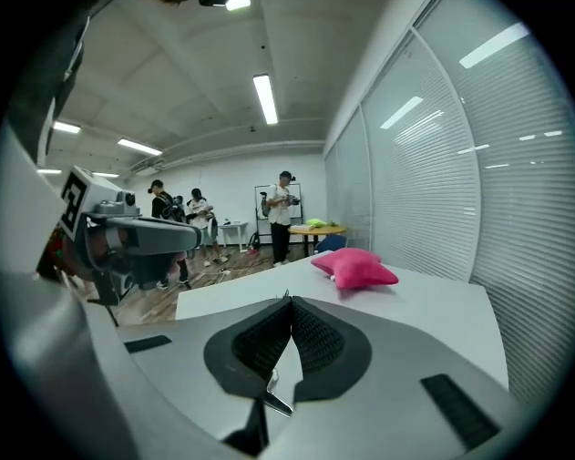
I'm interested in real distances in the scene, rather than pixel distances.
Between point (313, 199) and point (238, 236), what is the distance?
2.352 m

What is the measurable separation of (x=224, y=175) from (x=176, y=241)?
417.2cm

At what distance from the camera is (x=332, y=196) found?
290.7 cm

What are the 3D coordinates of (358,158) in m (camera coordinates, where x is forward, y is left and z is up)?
(1.545, -0.919, 0.938)

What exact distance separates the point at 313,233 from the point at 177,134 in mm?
4627

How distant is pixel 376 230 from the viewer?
51.66 inches

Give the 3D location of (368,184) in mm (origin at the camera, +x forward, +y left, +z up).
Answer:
(1397, -928, 524)

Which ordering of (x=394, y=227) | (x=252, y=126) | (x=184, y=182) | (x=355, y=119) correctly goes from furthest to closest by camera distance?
(x=184, y=182), (x=252, y=126), (x=355, y=119), (x=394, y=227)

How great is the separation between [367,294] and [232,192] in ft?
12.835

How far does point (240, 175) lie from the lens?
11.753 ft

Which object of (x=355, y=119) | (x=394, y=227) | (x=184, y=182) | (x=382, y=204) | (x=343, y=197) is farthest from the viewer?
(x=184, y=182)

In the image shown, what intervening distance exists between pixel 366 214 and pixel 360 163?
2.182ft

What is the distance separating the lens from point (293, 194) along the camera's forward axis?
11.207 feet

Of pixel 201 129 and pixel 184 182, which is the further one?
pixel 184 182

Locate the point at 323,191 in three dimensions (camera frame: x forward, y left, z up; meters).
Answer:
(3.472, -0.955, 1.008)

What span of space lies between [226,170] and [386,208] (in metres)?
3.934

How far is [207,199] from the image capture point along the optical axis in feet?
12.167

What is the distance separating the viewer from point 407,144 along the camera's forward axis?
2.408ft

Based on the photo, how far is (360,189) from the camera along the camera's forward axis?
5.293ft

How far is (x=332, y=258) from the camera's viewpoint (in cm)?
58.0

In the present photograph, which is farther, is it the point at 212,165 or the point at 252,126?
the point at 212,165

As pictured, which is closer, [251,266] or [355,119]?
[355,119]

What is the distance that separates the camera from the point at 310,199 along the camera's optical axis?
3531 mm
